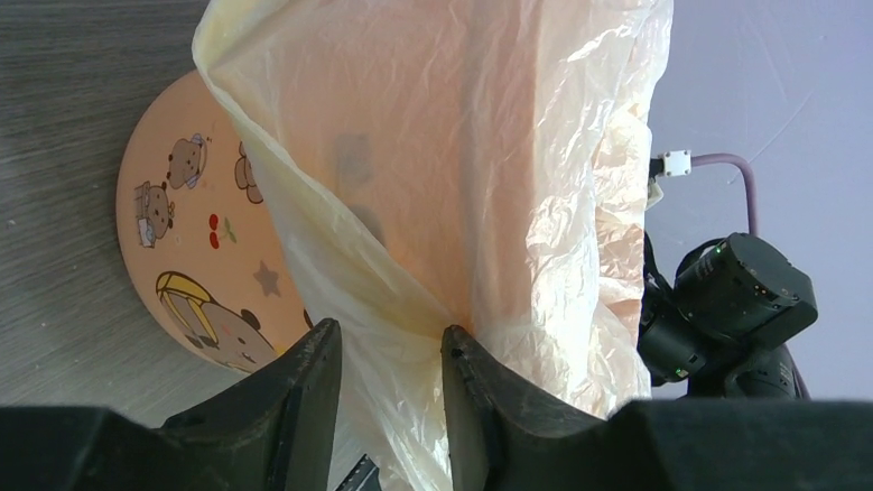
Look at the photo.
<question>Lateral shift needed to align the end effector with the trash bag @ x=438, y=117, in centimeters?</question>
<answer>Should be 1.3 cm right.</answer>
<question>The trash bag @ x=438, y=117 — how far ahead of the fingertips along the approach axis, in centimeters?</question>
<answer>The trash bag @ x=438, y=117 is 2.9 cm ahead.</answer>
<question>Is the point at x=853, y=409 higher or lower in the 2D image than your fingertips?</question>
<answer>In the 2D image, the point at x=853, y=409 appears lower than the fingertips.</answer>
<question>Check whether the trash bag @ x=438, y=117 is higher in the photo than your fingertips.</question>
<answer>Yes.</answer>
